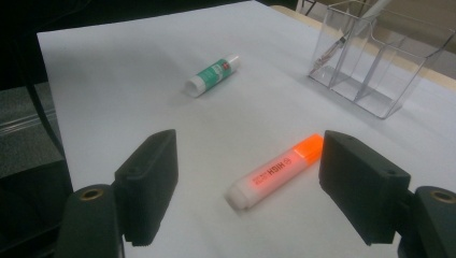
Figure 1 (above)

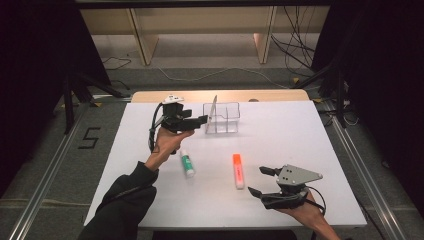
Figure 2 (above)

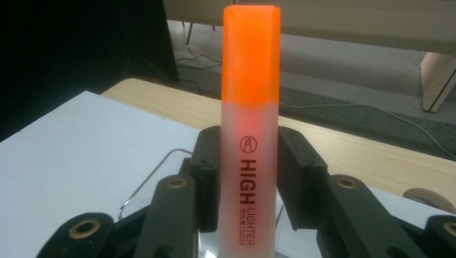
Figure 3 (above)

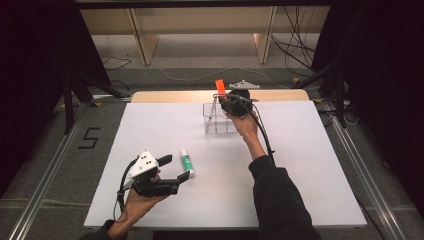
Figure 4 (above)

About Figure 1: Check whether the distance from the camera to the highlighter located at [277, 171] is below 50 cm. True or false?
true
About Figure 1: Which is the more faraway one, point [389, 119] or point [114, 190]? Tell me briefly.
Point [389, 119] sits farther back.
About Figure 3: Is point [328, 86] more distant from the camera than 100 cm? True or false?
true
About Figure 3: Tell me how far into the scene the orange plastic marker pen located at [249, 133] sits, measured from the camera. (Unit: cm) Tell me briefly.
8.2 cm.
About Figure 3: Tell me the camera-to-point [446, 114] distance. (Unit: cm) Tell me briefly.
Close to 132.0 cm.
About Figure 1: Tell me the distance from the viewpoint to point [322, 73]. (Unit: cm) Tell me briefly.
Maybe 34.0 cm.
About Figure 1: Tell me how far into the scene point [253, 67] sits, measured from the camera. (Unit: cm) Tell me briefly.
Somewhere near 37.3 cm.
